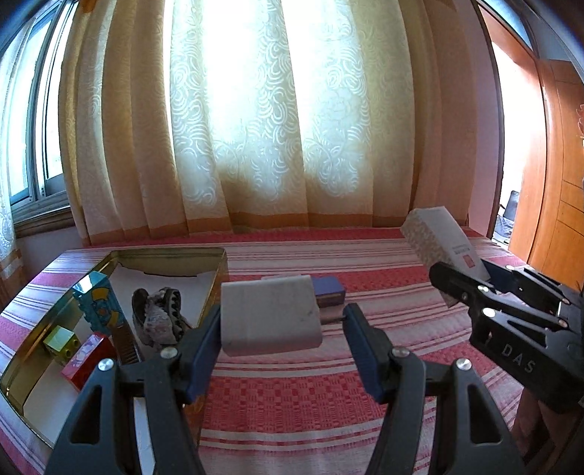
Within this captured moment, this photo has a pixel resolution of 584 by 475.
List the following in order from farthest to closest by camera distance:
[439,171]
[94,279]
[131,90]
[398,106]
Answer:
[439,171]
[398,106]
[131,90]
[94,279]

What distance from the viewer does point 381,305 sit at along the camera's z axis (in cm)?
25.6

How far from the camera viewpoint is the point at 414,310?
0.24 metres

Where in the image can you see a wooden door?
(560, 161)

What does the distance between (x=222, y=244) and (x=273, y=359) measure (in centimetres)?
27.8

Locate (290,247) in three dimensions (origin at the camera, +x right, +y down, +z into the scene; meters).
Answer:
(-0.002, 0.017, 0.408)

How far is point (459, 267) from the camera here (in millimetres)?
125

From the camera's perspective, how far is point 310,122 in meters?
0.41

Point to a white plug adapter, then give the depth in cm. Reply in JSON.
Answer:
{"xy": [270, 316], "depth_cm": 10.0}

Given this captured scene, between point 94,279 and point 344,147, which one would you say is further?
point 344,147

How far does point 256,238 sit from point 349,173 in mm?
229

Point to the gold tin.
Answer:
[216, 261]

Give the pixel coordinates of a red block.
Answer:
[89, 358]

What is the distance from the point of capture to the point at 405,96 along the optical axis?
381 mm

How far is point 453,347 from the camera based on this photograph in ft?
0.58

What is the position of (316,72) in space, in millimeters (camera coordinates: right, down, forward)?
(50, -323, 361)

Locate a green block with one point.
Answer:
[63, 339]

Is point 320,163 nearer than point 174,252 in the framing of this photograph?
No

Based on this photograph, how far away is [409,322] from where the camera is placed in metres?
0.22

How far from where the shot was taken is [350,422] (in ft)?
0.41

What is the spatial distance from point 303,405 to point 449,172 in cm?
59.7

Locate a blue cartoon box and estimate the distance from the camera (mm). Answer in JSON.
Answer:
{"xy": [100, 305], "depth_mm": 166}

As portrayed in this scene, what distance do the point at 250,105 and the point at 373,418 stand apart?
0.47 meters
